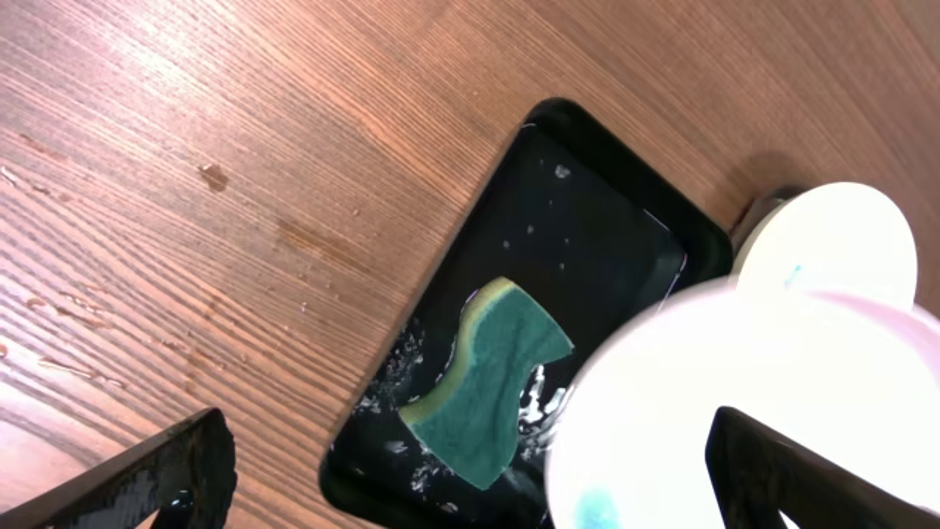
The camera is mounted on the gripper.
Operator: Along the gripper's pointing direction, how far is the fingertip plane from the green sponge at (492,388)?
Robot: About 18.4 centimeters along the axis.
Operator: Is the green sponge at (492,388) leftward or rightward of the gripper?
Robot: I'm going with right.
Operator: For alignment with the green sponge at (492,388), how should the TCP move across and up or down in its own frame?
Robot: Move 1.5 centimeters right and 14.6 centimeters down.
